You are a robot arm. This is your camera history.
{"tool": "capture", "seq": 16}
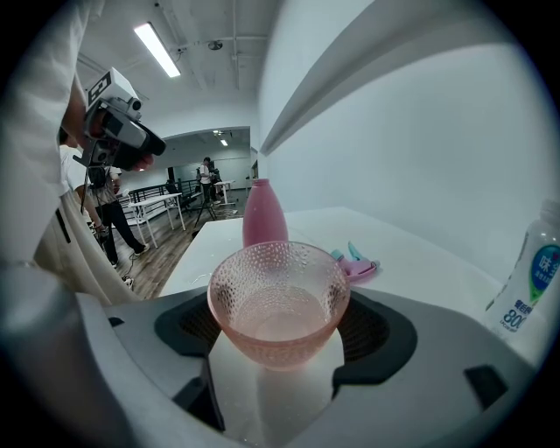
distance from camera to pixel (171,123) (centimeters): 228
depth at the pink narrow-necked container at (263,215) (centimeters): 20
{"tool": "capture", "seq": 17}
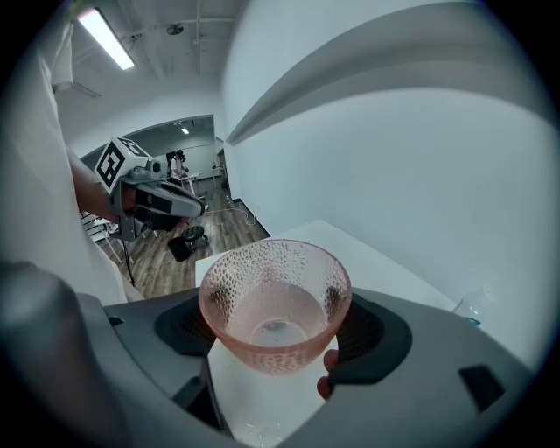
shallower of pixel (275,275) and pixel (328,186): pixel (275,275)
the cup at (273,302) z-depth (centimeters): 9
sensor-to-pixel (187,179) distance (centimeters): 348
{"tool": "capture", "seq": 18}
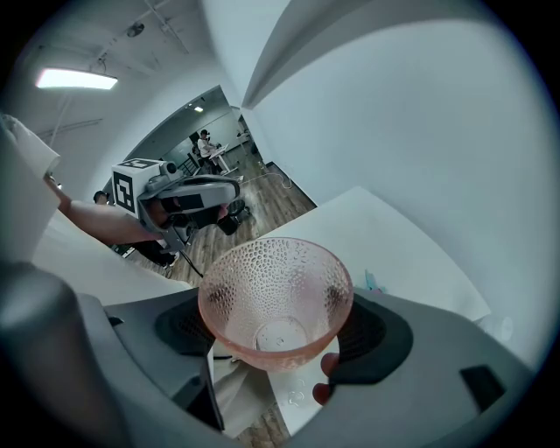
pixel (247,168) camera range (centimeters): 380
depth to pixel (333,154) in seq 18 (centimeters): 70
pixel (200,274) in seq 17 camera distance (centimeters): 40
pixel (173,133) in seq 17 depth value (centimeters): 333
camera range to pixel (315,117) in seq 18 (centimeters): 65
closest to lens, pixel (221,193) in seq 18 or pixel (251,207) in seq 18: pixel (221,193) in seq 18
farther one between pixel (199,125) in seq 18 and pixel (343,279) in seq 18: pixel (199,125) in seq 18
